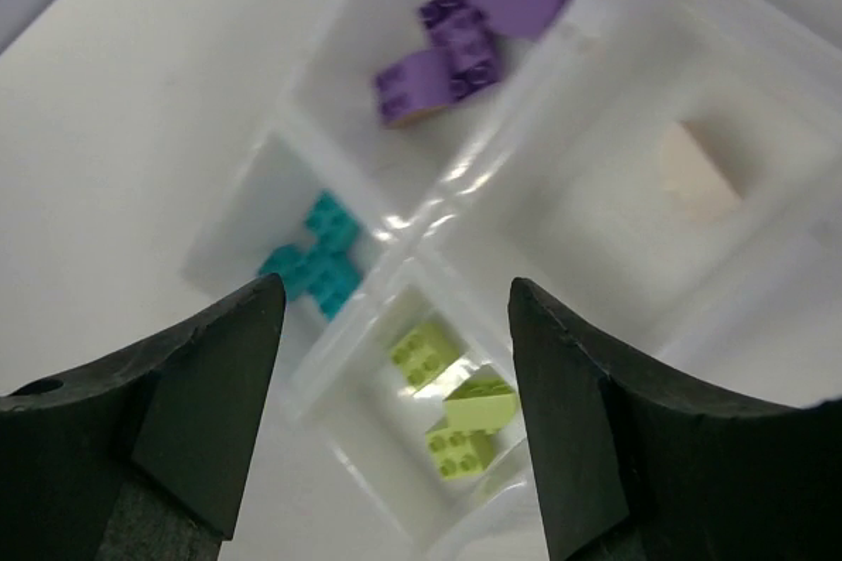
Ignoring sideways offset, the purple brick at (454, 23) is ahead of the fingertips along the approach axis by 19.9 cm.
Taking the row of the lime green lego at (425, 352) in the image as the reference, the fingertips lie above it.
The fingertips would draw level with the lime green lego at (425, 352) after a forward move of 7.4 cm.
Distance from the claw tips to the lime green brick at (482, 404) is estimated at 18.9 cm.
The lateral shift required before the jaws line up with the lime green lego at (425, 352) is 1.2 cm right.
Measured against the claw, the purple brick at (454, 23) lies right.
